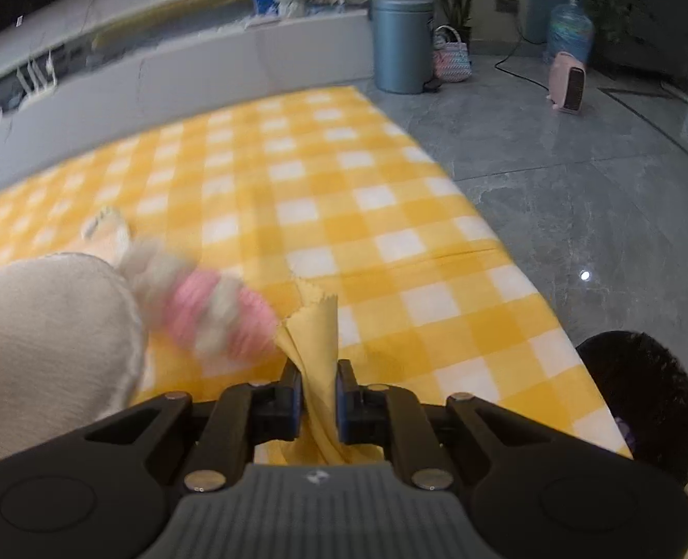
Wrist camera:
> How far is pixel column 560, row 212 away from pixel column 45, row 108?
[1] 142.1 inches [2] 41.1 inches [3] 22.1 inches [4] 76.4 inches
[4]
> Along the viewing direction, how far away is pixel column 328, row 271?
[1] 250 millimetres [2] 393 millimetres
[1]
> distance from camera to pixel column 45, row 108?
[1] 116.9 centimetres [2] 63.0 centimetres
[1]
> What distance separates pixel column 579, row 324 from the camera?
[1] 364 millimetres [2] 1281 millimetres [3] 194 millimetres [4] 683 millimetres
[4]
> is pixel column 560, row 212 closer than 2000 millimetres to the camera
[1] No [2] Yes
[2]
